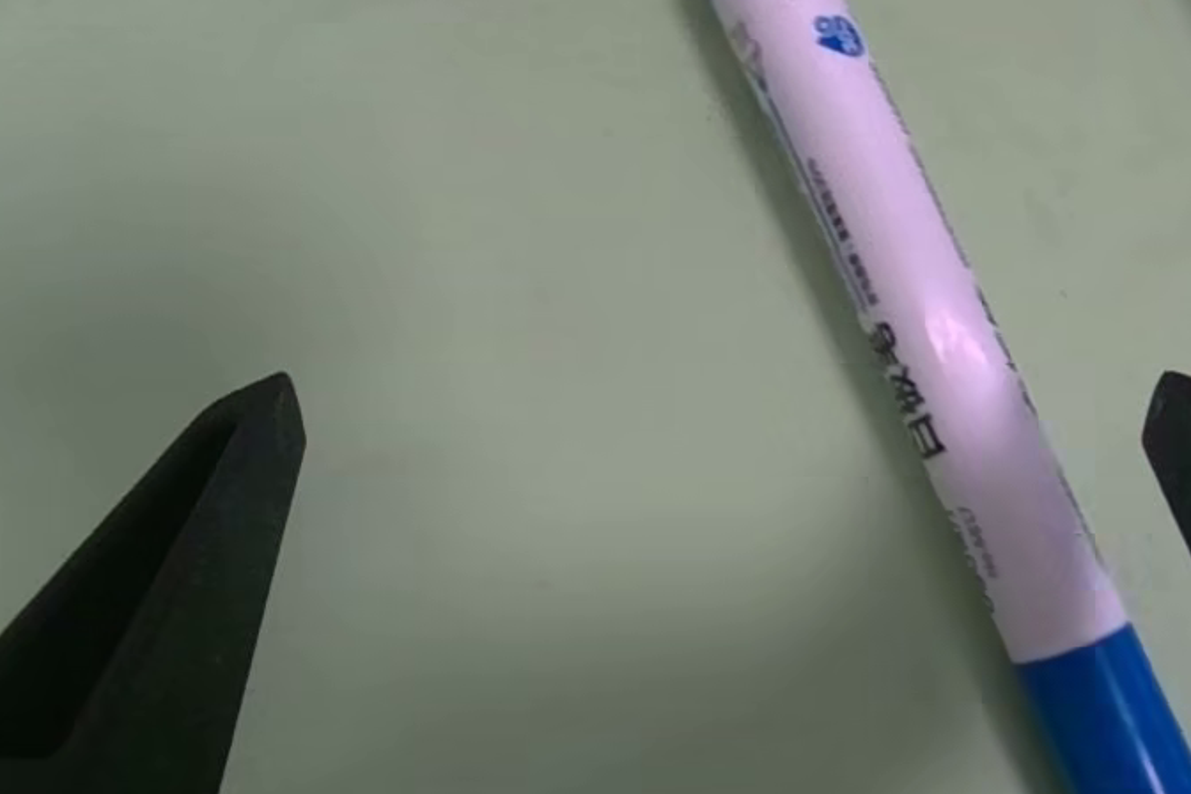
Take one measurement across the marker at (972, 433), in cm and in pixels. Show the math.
Actual size ≈ 1.5 cm
Endpoints: (922, 457), (1033, 406)
Size in the image = √((1033 - 922)² + (457 - 406)²) = 122 px
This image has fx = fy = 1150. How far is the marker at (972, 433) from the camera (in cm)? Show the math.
Depth = focal length × actual size / size in the image = 1150 × 1.5 / 122 = 14.1 cm
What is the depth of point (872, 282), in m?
0.150
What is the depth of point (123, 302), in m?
0.164
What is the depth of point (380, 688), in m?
0.154
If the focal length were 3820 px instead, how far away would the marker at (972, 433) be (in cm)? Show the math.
Depth = focal length × actual size / size in the image = 3820 × 1.5 / 122 = 47.0 cm
